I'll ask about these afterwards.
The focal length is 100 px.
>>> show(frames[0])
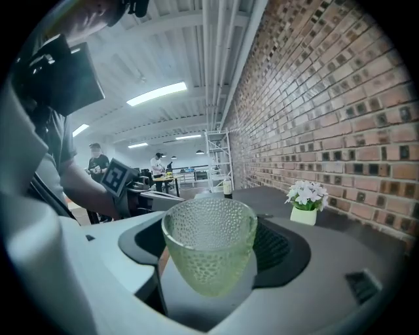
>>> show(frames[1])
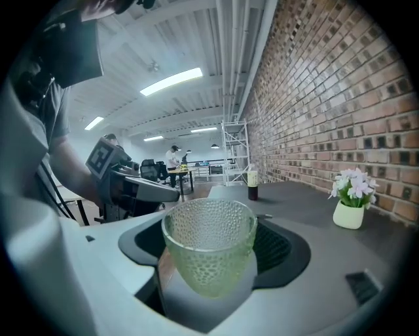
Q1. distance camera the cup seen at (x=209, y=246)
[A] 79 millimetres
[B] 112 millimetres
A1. B

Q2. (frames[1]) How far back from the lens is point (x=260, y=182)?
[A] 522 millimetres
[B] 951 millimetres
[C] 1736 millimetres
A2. C

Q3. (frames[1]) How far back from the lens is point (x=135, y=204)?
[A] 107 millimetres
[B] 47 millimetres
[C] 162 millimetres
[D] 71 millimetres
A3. C

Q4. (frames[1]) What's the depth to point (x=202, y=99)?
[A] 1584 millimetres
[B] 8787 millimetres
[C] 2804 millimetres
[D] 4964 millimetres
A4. C

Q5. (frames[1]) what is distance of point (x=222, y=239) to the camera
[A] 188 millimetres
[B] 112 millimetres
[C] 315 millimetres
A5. B

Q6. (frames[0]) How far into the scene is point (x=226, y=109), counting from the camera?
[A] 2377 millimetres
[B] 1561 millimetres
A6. A

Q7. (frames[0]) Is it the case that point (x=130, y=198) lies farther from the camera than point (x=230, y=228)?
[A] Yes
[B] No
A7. A

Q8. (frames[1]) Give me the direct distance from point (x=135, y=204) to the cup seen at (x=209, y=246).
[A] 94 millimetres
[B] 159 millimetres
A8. B

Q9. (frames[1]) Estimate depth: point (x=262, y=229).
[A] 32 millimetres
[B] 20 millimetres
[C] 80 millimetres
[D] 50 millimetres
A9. C

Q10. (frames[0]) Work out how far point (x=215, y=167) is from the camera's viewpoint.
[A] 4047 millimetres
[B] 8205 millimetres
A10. A

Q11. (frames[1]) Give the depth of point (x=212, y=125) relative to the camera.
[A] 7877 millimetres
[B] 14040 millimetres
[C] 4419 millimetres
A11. C

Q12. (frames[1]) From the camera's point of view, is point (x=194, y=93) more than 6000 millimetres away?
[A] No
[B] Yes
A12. A

